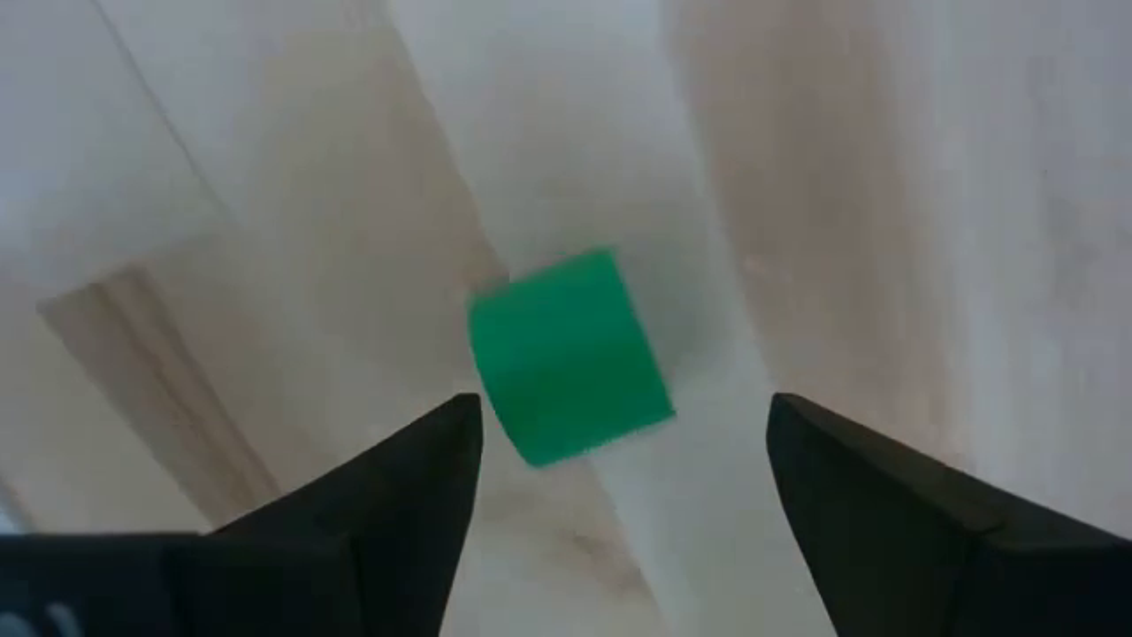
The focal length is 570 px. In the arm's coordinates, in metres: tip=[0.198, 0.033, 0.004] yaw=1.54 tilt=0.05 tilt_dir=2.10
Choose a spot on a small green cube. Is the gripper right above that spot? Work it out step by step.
Small green cube: pixel (566, 360)
Spot straight below the gripper: (629, 419)
Offset right in the image ≈ -0.012 m
Offset up in the image ≈ 0.016 m
Image right, in the arm's axes = (cos(yaw), sin(yaw)) = (cos(1.54), sin(1.54)) = (0.031, 1.000)
Image up, in the arm's axes = (-sin(yaw), cos(yaw)) = (-1.000, 0.031)
Move = offset right * image right + offset up * image up = -0.012 * (0.031, 1.000) + 0.016 * (-1.000, 0.031) = (-0.016, -0.012) m
Goal = tip + move = (0.198, 0.033) + (-0.016, -0.012) = (0.182, 0.021) m
Length of the move = sqrt((-0.016)^2 + (-0.012)^2) = 0.02000 m
Lined up (within 0.02 m)? 0.02000 >= 0.02, so no
